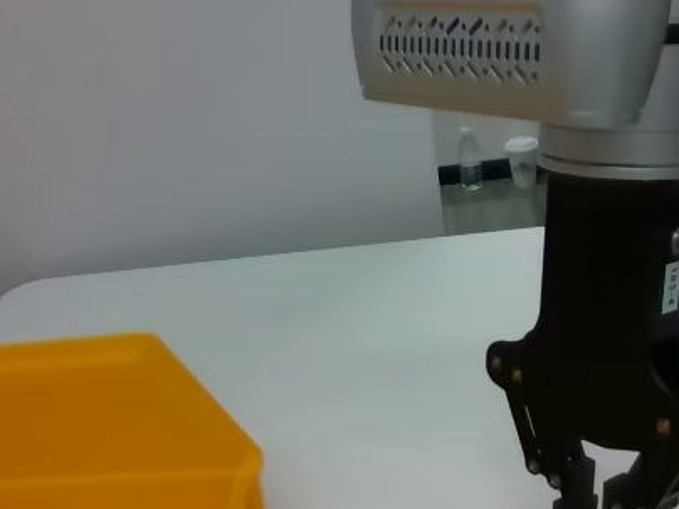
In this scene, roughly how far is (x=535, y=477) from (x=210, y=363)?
8.59 inches

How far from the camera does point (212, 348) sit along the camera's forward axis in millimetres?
631

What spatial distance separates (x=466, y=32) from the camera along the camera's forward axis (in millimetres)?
309

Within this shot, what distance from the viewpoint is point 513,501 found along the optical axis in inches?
18.25

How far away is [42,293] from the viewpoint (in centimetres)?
74.3

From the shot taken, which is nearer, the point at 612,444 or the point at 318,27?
the point at 612,444

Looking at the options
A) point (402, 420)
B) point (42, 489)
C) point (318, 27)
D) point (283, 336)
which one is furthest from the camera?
point (318, 27)

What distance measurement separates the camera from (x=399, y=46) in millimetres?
327

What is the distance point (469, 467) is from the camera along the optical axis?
489mm

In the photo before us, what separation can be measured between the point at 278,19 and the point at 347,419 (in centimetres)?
30.8

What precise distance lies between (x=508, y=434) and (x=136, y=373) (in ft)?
0.668

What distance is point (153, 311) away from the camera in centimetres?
69.0

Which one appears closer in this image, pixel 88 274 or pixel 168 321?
pixel 168 321

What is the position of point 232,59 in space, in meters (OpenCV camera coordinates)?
(-0.076, -0.139, 0.724)

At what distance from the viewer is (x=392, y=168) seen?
0.763m

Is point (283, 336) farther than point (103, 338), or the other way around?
point (283, 336)

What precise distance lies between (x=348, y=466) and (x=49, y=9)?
1.316ft

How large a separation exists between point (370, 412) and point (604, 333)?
0.727ft

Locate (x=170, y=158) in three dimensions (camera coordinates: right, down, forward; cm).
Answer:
(-12.6, -7.2, 75.5)

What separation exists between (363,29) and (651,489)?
0.589 feet

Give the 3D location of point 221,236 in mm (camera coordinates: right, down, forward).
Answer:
(-91, -14, 783)

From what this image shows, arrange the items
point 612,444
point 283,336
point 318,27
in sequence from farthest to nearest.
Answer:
1. point 318,27
2. point 283,336
3. point 612,444

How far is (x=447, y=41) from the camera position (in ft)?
1.032
